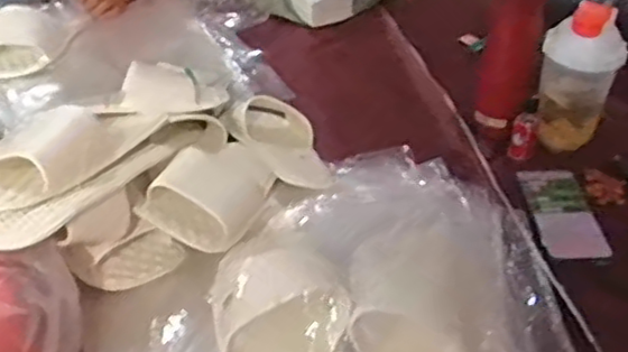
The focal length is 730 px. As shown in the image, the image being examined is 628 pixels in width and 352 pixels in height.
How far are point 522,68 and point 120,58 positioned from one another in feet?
2.451

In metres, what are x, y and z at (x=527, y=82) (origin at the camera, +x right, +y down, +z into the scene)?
(0.423, -0.185, 1.430)

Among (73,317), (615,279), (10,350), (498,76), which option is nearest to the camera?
(10,350)

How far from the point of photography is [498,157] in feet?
3.424

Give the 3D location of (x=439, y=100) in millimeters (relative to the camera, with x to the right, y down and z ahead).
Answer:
(196, -119, 1138)

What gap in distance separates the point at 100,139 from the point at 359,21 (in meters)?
0.743

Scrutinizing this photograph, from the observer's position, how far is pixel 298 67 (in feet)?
3.899

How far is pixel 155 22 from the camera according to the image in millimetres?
1240

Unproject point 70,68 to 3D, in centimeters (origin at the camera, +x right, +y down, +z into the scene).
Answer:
(-36.6, -16.1, 110.9)

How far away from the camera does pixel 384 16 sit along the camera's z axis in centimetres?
141.4

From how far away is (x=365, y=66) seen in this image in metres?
1.223

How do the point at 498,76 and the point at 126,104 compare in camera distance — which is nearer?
the point at 126,104

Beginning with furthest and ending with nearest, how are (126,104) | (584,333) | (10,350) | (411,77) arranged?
(411,77), (126,104), (584,333), (10,350)

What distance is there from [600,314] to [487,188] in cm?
20.8

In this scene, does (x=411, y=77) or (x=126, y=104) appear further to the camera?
(x=411, y=77)

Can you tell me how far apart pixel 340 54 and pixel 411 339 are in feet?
2.258

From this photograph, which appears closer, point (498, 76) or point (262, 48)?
point (262, 48)

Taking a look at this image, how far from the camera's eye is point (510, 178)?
927 mm

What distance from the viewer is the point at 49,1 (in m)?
1.331

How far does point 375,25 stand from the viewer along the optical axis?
4.484 feet

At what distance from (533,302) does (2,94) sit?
75.6 cm

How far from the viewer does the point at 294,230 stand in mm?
776

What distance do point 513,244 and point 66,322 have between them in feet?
1.536
